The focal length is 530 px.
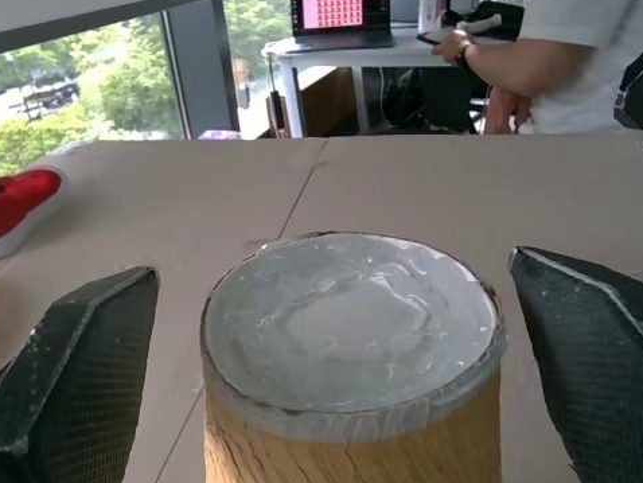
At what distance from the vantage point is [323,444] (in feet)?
0.253

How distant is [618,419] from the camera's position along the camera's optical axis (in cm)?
7.1

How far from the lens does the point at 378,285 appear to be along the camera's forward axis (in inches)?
3.97

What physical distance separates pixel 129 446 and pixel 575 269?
0.257ft

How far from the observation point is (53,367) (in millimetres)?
61

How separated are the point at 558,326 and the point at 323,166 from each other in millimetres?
524

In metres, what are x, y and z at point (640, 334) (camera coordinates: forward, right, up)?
(0.068, 0.040, -0.012)

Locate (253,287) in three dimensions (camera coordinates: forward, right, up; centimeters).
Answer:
(10.3, -1.3, -0.9)

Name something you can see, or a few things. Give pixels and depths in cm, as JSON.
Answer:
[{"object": "person", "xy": [610, 22], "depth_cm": 90.8}, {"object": "top cup", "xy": [353, 384], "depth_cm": 8.1}]

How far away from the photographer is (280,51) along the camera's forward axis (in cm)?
137.8

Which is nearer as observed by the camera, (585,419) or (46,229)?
(585,419)

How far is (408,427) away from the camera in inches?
3.07

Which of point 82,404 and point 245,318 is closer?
point 82,404

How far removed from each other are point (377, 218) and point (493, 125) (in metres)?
0.655

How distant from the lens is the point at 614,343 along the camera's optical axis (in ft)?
0.236

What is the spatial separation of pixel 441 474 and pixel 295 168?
1.732ft

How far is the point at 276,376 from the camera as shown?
3.29 inches

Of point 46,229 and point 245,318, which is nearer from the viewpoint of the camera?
point 245,318
